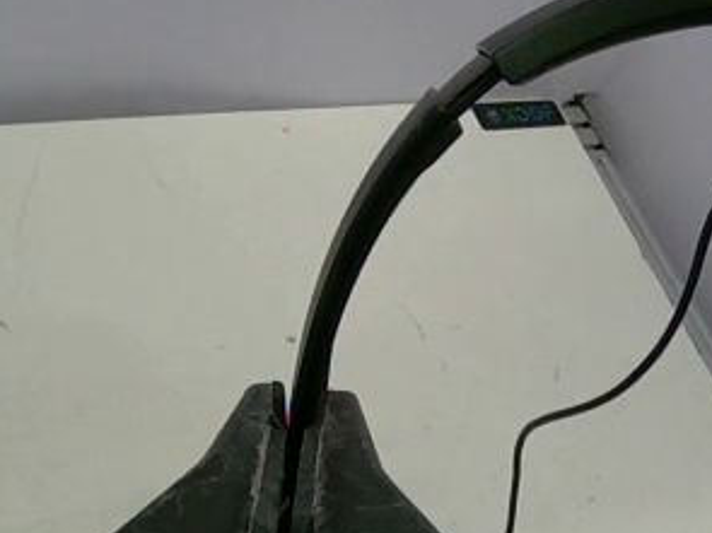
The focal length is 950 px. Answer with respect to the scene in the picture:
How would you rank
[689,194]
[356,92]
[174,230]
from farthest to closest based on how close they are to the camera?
[689,194] → [356,92] → [174,230]

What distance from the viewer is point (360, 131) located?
86.0 cm

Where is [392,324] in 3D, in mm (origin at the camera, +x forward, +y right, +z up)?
(758, 29, -47)

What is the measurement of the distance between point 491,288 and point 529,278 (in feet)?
0.144

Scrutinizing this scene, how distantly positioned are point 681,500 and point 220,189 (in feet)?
1.491

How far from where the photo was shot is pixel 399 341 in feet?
2.467

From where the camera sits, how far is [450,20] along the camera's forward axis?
83.0 centimetres

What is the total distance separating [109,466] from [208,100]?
0.334 meters

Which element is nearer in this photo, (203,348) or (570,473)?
(203,348)

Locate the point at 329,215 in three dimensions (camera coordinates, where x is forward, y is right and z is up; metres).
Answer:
(0.793, -0.022, 0.042)

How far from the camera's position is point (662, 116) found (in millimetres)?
966

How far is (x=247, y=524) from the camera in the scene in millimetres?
90

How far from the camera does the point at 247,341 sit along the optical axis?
2.297 feet

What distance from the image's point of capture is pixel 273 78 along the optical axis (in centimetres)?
81.2

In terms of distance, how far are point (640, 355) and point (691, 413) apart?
2.60 inches

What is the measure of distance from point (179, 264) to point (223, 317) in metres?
0.053

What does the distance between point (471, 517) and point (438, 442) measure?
2.40 inches

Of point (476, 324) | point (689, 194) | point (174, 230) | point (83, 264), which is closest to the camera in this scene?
point (83, 264)

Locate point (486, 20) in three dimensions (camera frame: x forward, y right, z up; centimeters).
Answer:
(84.8, 11.5, 21.7)

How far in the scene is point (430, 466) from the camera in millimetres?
702

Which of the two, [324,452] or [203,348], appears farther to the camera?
[203,348]

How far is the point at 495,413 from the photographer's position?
0.750 metres

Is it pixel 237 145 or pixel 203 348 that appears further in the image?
pixel 237 145
